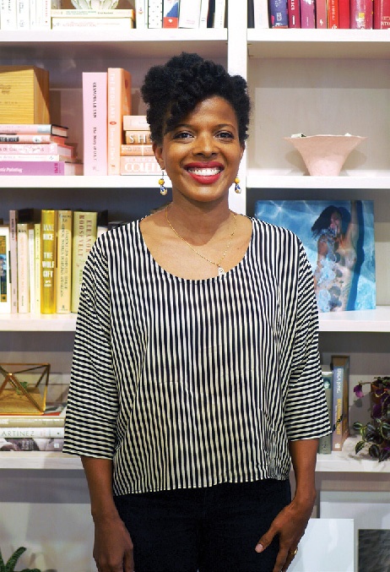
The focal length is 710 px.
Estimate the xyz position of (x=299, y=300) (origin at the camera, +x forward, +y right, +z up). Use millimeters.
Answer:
(1343, 196, -27)

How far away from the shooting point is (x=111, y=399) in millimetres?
1314

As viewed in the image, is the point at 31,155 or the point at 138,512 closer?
the point at 138,512

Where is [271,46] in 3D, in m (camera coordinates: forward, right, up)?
(1.85, 0.20, 0.62)

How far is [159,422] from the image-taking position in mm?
1266

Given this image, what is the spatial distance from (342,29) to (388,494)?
1.33 meters

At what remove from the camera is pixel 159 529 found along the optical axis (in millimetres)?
1259

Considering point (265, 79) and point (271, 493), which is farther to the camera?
point (265, 79)

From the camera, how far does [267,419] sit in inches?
51.4

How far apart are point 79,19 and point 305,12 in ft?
1.87

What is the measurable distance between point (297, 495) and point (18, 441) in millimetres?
879

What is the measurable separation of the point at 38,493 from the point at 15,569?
0.23 m

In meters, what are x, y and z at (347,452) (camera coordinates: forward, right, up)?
(1.92, 0.41, -0.45)

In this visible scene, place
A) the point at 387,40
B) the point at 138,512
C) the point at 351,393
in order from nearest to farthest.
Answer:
the point at 138,512, the point at 387,40, the point at 351,393

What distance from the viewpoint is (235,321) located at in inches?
50.3

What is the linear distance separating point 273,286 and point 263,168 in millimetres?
814

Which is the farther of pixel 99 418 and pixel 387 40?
pixel 387 40

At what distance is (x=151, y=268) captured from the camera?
4.28ft

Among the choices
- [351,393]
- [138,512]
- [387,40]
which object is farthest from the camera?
[351,393]

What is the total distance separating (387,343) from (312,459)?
33.0 inches

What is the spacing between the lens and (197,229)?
1364 mm

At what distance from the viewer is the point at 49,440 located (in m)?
1.91

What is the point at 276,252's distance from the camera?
1.34 m
